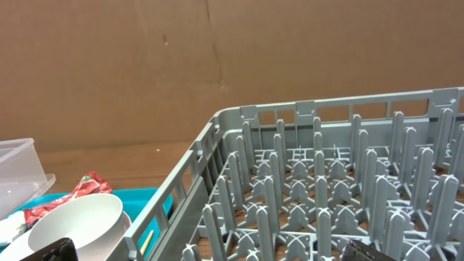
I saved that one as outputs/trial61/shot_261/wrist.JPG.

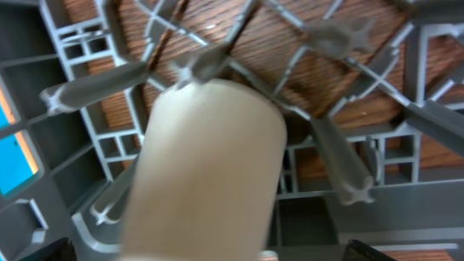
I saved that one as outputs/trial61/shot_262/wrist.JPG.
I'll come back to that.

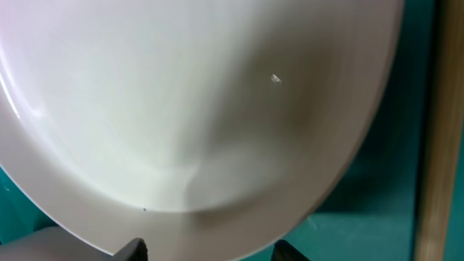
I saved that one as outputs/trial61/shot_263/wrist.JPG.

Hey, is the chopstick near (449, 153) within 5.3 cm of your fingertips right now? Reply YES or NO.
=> NO.
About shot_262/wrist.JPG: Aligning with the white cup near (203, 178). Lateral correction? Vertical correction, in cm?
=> Go 0.2 cm to the left and 1.6 cm up.
